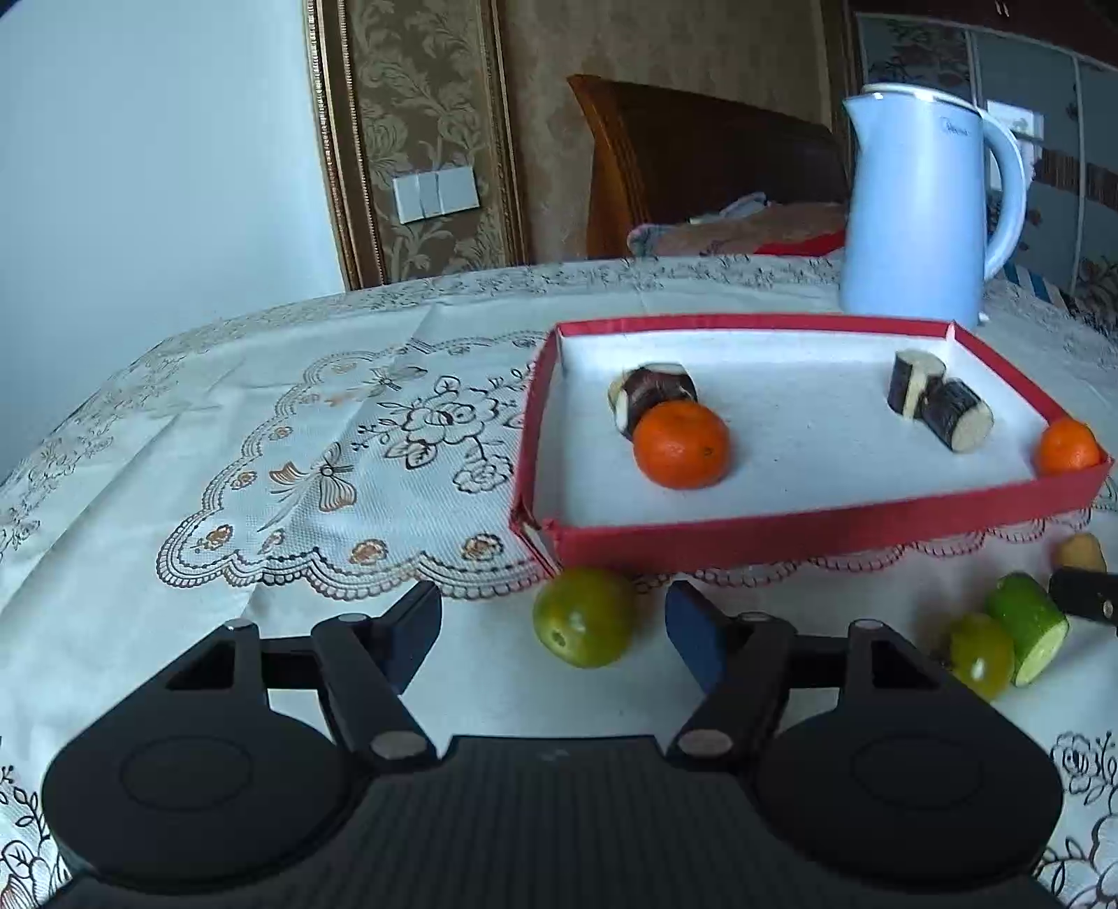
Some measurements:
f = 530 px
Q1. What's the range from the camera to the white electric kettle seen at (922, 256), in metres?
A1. 0.34m

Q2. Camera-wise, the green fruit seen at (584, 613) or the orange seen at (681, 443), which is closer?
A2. The green fruit

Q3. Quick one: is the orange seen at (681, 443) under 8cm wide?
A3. Yes

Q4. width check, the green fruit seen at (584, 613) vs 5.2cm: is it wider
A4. No

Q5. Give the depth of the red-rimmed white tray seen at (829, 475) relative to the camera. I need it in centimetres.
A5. 23cm

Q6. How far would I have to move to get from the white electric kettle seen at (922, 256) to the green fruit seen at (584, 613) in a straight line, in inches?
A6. 17in

